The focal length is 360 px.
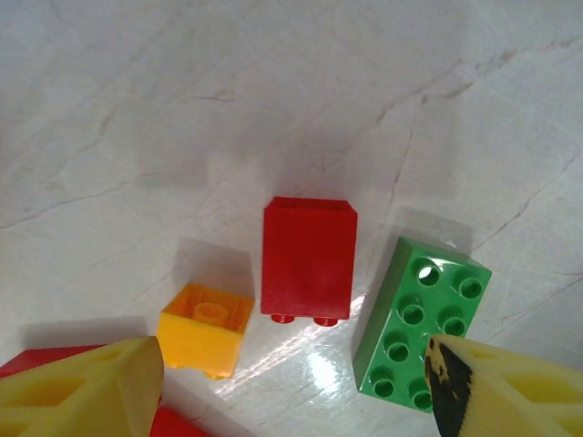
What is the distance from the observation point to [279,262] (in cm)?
12.3

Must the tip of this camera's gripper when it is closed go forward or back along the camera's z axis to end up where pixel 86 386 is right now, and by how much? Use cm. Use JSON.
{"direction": "back", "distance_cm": 2.7}

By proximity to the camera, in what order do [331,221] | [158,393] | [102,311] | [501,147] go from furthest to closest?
1. [102,311]
2. [501,147]
3. [331,221]
4. [158,393]

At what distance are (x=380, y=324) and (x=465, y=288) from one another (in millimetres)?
35

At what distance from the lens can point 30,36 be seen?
14.4 centimetres

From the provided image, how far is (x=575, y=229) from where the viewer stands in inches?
5.72

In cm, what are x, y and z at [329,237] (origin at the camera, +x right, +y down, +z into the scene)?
(1.4, 0.6, 12.1)

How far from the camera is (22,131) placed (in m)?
0.151

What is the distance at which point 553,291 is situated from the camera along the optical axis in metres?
0.150

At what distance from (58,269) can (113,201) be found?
43 millimetres

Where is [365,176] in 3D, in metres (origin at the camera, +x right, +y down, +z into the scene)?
(0.032, -0.018, 0.146)

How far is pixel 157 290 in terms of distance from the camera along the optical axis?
0.528ft

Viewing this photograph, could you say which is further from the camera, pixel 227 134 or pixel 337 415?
pixel 337 415

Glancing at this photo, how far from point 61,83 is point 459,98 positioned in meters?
0.161

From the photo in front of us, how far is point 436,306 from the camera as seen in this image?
0.442ft

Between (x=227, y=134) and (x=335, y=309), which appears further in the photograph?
(x=227, y=134)

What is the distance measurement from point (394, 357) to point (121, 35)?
0.168 m

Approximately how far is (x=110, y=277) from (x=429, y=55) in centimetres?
16.3

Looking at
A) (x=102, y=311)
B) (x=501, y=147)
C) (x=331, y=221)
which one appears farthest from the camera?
(x=102, y=311)

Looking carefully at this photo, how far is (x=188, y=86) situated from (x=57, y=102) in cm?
5.6

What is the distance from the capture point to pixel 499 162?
14.2 cm

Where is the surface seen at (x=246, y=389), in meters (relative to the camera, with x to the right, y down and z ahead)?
(-0.019, 0.080, 0.167)

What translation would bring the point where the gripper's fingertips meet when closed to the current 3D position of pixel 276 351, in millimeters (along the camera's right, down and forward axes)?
(-6, 25, 70)

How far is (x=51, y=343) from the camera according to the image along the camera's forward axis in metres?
0.169

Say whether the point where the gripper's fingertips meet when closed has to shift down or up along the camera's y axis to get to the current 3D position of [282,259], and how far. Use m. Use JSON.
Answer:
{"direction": "up", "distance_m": 0.021}

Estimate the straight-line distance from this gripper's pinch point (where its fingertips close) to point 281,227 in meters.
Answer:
0.043

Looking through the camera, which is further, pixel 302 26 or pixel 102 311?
pixel 102 311
